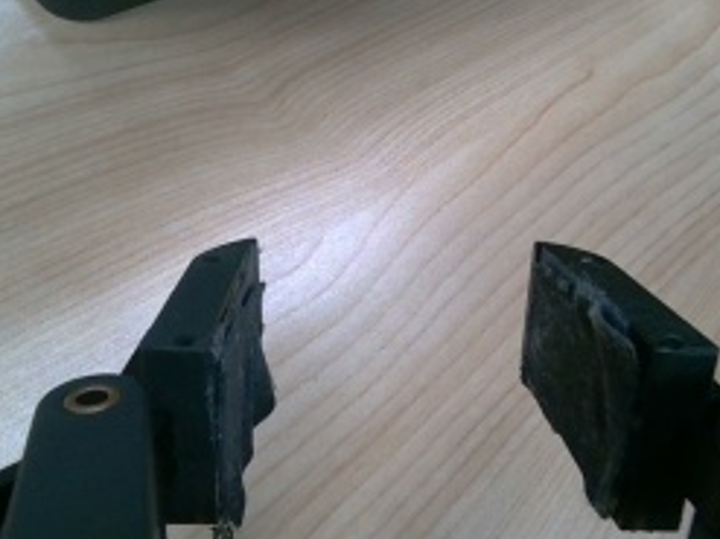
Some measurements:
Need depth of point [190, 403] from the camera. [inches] 2.9 inches
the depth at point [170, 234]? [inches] 6.5 inches
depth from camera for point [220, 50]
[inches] 7.9 inches
